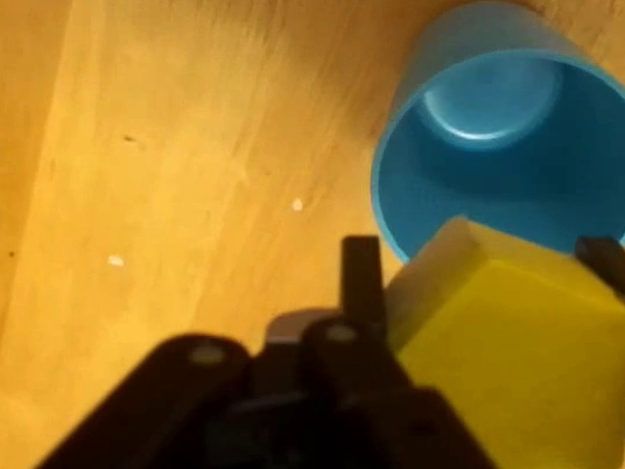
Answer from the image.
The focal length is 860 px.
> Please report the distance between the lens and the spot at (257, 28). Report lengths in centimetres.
approximately 30.8 centimetres
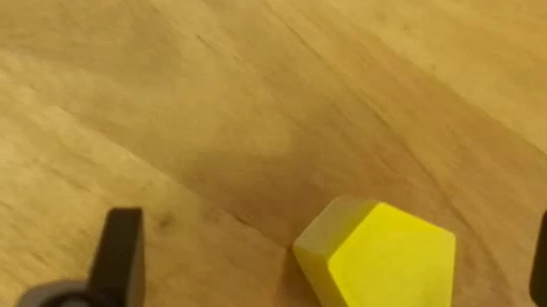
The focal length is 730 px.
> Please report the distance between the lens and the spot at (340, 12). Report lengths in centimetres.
approximately 26.0 centimetres
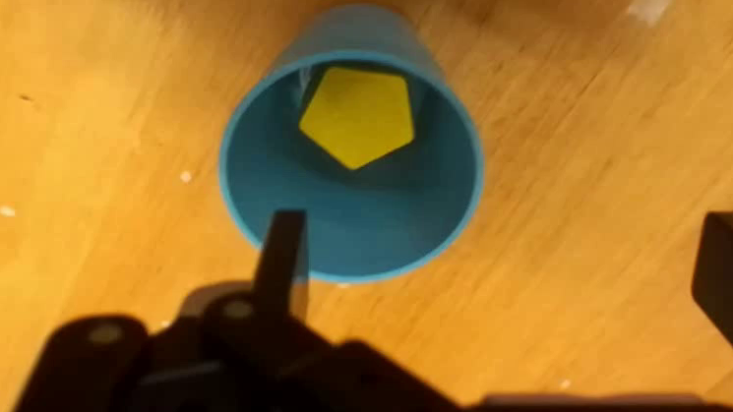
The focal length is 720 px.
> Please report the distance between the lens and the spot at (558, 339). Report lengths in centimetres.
approximately 36.0 centimetres
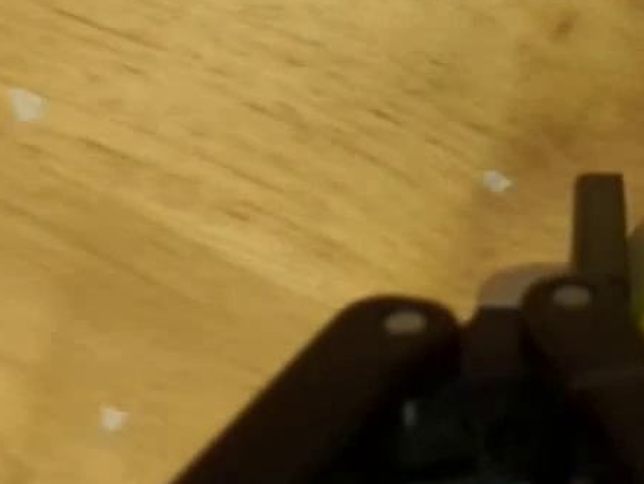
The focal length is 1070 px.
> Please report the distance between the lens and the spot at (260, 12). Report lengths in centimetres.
approximately 23.1 centimetres
